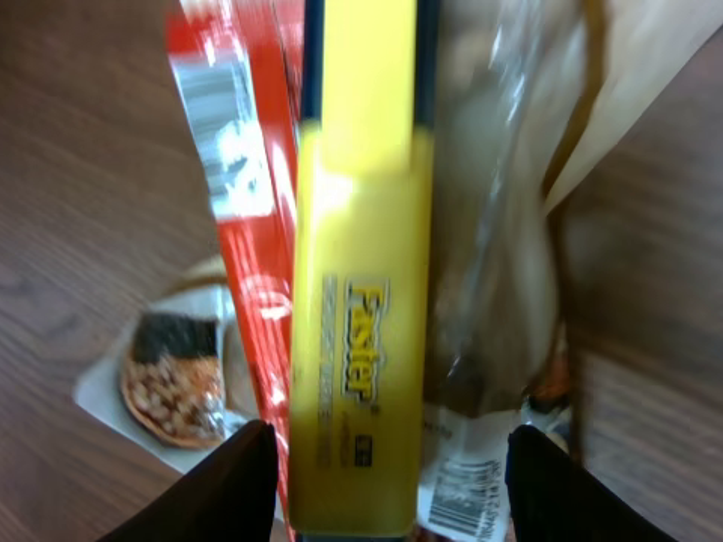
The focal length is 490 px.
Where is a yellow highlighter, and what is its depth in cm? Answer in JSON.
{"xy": [368, 38], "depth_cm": 8.2}
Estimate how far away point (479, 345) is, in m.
0.10
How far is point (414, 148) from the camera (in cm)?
8.5
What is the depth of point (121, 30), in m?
0.18
